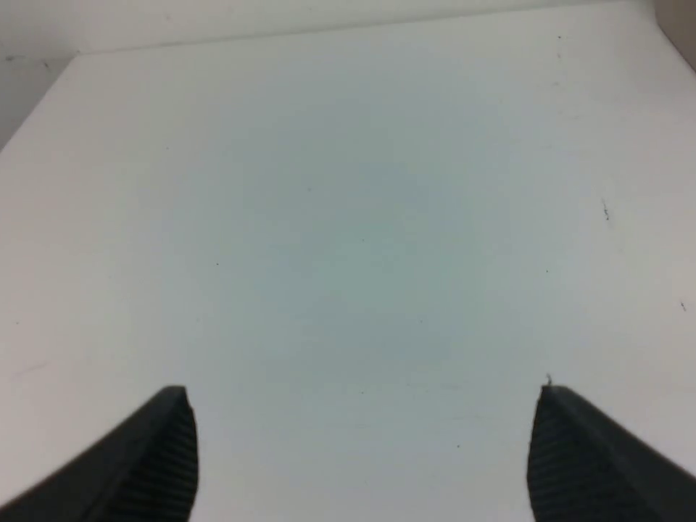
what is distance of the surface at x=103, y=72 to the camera 53.2 cm
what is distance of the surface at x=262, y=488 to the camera 24.6 cm
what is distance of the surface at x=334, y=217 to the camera 36.2 cm
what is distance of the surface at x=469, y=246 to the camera 33.2 cm
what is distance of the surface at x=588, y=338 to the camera 28.0 cm
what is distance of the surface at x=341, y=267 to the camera 33.2 cm
